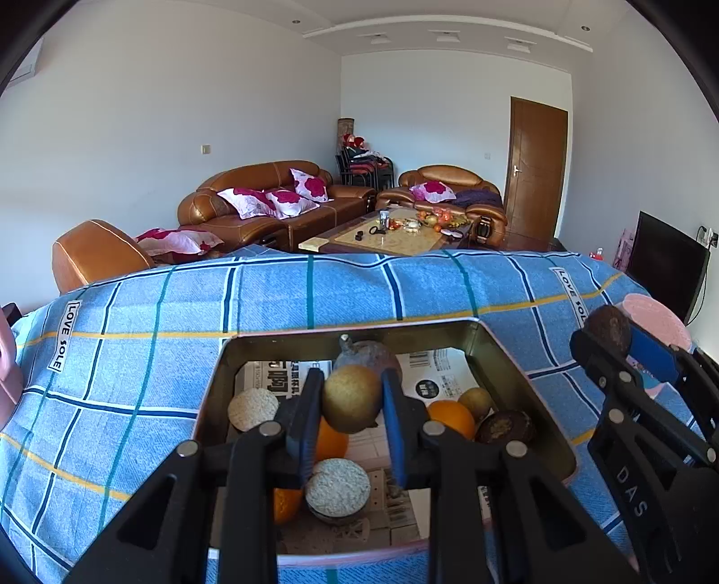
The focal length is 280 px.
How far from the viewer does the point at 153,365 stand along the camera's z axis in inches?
7.89

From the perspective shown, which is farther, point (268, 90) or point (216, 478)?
point (268, 90)

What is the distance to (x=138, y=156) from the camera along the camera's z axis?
1.446 m

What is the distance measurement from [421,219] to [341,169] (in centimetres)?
241.4

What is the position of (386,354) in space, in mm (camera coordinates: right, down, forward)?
(23, 31, 177)

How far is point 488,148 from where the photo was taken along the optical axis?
309.0cm

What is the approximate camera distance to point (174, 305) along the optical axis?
23.0 centimetres

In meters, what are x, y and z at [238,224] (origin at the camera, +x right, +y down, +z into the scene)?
(-0.799, -0.587, 1.765)

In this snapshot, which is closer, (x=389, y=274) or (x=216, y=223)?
(x=389, y=274)

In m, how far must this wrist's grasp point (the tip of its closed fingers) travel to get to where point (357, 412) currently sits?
0.032

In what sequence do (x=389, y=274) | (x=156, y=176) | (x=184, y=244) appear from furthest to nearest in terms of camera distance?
(x=156, y=176)
(x=184, y=244)
(x=389, y=274)

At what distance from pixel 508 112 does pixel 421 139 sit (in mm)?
1430

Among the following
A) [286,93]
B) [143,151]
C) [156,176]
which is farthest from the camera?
[286,93]

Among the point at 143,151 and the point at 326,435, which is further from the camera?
the point at 143,151

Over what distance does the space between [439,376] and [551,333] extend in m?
0.149

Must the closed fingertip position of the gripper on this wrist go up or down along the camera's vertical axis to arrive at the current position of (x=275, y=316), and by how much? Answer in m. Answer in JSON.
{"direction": "up", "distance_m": 0.027}

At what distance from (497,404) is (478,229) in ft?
9.817

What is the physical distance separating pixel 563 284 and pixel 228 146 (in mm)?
2927

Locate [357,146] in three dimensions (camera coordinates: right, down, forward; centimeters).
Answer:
(7.8, -230.6, 346.2)

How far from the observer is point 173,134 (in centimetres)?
165.2

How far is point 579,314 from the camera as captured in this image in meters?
0.244

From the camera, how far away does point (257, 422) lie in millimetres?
144

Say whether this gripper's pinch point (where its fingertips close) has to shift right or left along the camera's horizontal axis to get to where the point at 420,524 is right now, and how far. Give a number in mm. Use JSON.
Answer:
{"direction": "right", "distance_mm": 39}

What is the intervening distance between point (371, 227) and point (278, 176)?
5.046 ft

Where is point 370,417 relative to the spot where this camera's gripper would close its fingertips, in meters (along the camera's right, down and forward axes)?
(0.007, 0.008, -0.030)

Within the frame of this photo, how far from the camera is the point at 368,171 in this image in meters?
3.394

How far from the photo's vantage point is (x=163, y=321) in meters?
0.223
